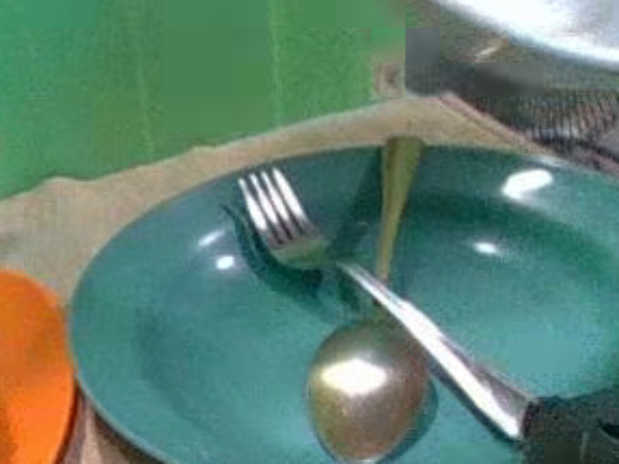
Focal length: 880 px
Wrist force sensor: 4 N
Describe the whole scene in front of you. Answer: A shiny teal plate holds a silver fork and a spoon, with the fork's handle lying across the spoon. The plate rests on a tan surface, with a bright green area behind it and a rounded orange object at the left. A shiny metallic object is partly visible at the top right, and something dark is at the lower right edge.
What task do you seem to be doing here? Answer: Possibly handling cutlery on a plate
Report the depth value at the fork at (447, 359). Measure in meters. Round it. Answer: Maybe 0.31 m.
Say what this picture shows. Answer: A fork and a spoon lie crossed on a teal plate, with part of an orange object at the left edge and a green surface behind.
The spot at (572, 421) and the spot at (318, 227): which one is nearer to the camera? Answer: I'd say the spot at (572, 421).
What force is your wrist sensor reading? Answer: The wrist force sensor reads 4 N.
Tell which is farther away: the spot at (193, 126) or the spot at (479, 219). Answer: The spot at (193, 126), it's more distant.
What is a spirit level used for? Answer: A spirit level is used to check whether a surface is perfectly horizontal or vertical.
